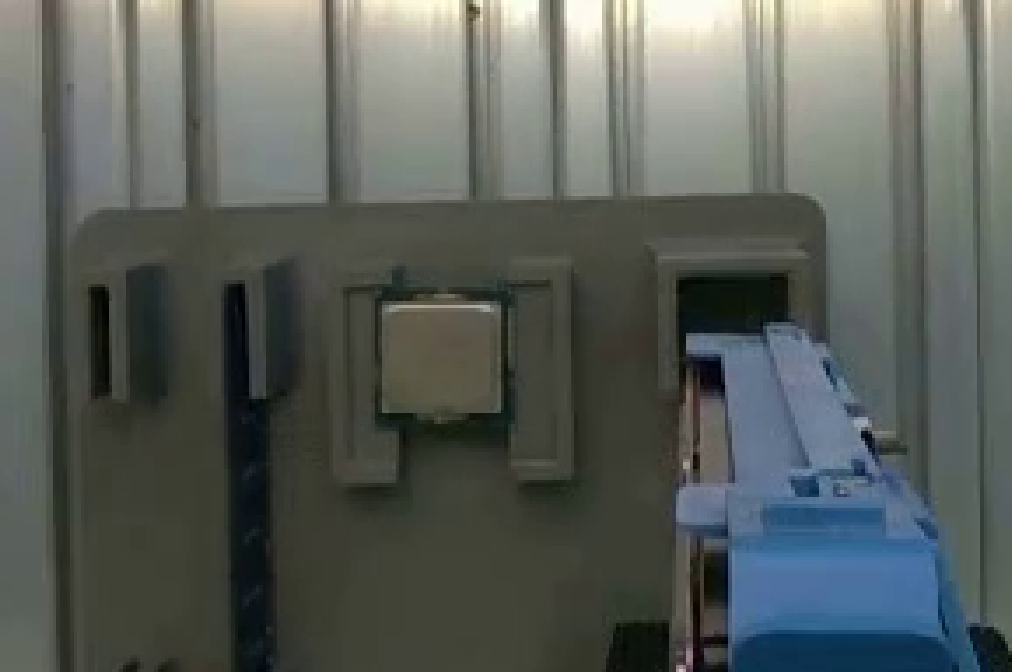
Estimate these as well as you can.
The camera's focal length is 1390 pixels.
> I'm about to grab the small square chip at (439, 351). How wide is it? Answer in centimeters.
Side to side, the width of the small square chip at (439, 351) is about 3.3 cm.
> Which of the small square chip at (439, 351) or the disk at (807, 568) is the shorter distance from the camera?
Measured from the camera, the closer of the small square chip at (439, 351) and the disk at (807, 568) is the disk.
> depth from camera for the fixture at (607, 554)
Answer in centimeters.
The estimated depth of the fixture at (607, 554) from the camera is 38.4 cm.
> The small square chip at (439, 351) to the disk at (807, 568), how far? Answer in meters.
The segment joining the small square chip at (439, 351) and the disk at (807, 568) has a length of 0.265 m.
